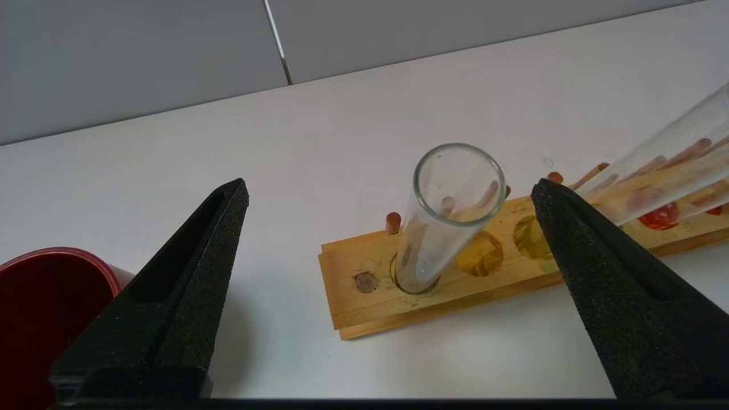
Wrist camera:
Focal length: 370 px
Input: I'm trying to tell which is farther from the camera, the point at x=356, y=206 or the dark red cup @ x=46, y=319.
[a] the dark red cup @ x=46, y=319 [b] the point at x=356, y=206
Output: [b]
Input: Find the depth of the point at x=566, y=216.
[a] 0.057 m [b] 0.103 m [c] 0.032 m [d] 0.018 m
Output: [b]
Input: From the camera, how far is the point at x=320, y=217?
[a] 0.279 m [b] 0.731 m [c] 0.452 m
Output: [a]
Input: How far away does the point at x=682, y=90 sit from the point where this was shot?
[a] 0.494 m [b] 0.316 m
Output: [b]
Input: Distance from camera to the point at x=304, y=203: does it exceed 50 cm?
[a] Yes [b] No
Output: [b]
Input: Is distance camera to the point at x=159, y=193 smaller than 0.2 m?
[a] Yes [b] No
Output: [b]
